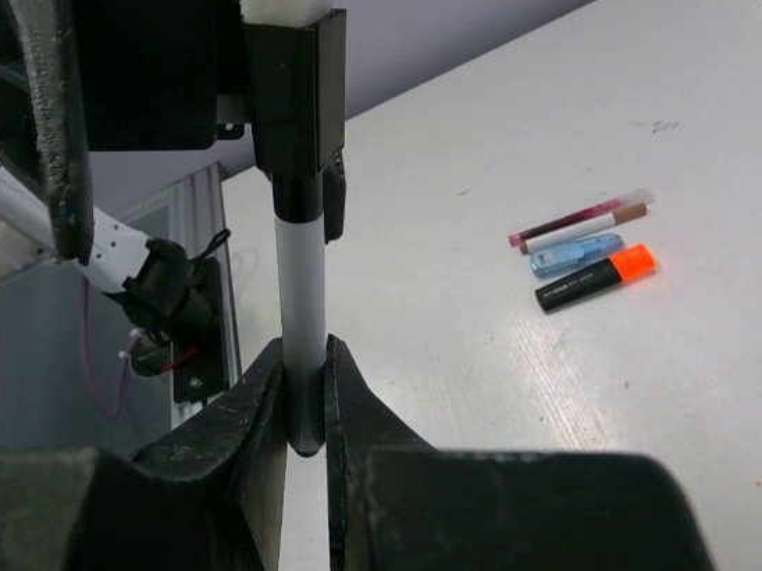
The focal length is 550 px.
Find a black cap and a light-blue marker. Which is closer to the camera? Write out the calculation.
Black cap: at (298, 200), depth: about 9.1 cm
Light-blue marker: at (574, 254), depth: about 52.5 cm
Comparison: 9.1 < 52.5
Closer to the camera: black cap
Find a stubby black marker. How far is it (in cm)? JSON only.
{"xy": [584, 281], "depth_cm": 50.5}
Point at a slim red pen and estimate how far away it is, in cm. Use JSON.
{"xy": [565, 222], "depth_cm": 55.7}
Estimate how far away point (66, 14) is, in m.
0.098
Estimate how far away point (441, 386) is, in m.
0.523
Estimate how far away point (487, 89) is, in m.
0.711
